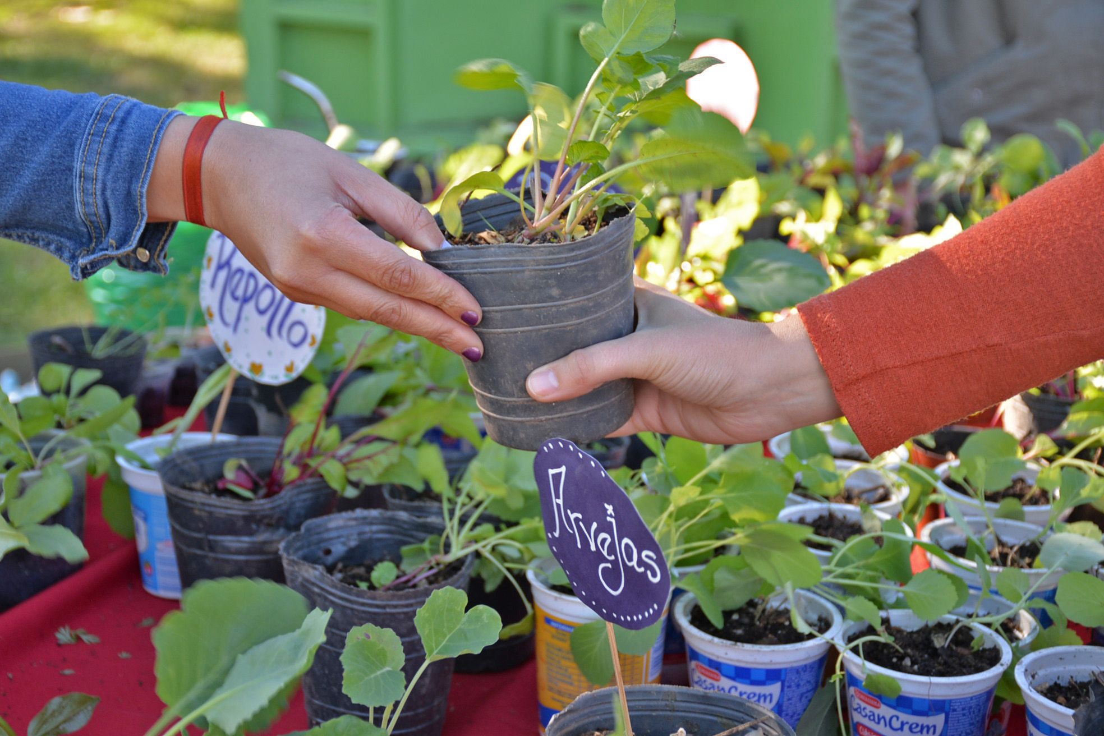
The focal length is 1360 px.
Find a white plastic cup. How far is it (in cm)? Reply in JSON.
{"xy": [759, 661], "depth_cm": 69.9}
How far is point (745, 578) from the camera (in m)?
0.730
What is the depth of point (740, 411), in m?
0.726
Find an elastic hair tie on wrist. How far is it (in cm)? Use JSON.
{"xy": [198, 164], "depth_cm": 69.0}
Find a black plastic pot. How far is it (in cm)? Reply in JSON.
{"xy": [543, 323], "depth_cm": 65.5}
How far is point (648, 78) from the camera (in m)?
0.651
